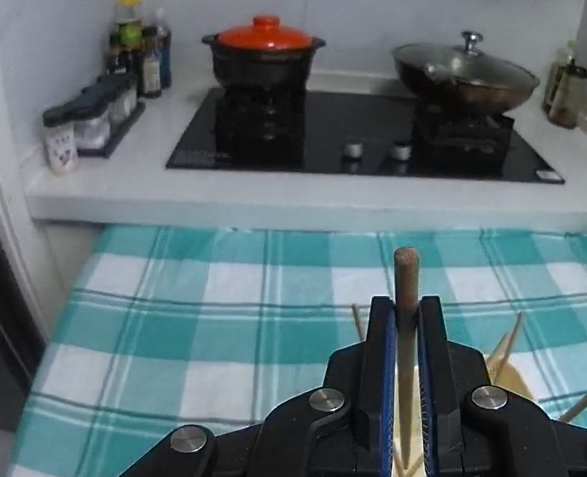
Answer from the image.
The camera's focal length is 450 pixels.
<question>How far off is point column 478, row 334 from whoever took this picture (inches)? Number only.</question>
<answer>20.7</answer>
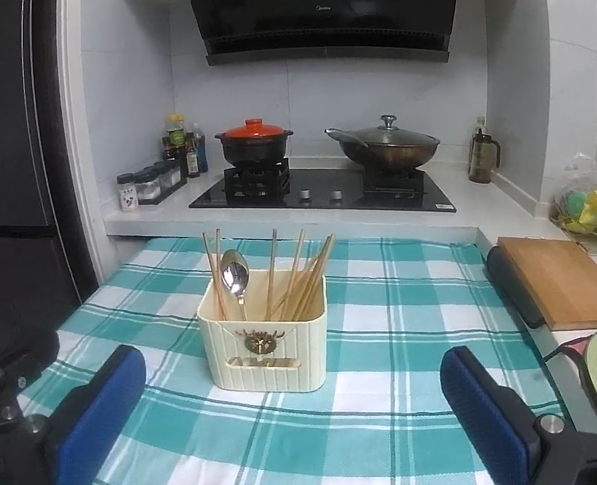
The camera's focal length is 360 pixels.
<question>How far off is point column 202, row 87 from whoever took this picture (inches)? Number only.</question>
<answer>50.7</answer>
